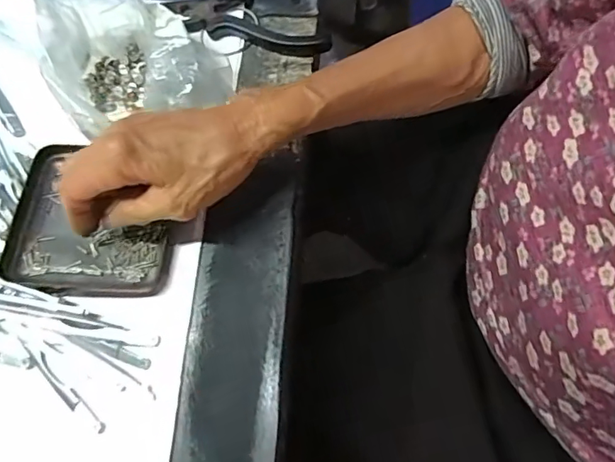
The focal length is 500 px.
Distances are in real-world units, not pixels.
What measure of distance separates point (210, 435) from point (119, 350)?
7.5 centimetres

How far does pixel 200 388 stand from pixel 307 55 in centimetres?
24.4

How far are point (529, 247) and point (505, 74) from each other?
119 millimetres

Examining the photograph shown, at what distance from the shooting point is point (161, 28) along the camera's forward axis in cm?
36.3

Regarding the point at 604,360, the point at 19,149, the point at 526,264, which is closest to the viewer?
the point at 604,360

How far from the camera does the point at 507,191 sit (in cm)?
31.4

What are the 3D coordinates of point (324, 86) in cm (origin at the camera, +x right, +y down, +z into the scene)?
(1.1, -8.6, 29.3)

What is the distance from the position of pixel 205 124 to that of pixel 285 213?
3.02 inches

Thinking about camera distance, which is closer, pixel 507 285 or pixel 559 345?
pixel 559 345

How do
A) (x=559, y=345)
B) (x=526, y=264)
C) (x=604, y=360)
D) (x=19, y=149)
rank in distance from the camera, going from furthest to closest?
(x=19, y=149), (x=526, y=264), (x=559, y=345), (x=604, y=360)

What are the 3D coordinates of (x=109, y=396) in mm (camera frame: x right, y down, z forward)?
(-112, 93, 295)

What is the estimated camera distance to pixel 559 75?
261mm

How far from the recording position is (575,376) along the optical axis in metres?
0.263

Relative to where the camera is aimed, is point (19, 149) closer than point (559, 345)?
No

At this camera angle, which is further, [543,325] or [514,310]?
[514,310]

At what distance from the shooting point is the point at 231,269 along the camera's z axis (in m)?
0.308

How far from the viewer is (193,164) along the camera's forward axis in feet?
0.870

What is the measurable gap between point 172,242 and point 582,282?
237mm

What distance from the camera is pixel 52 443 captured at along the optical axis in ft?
0.954

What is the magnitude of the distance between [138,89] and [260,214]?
14.4cm

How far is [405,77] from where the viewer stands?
311 mm

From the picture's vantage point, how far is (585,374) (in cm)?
25.5

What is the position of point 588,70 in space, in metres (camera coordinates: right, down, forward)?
(0.139, -0.080, 0.241)
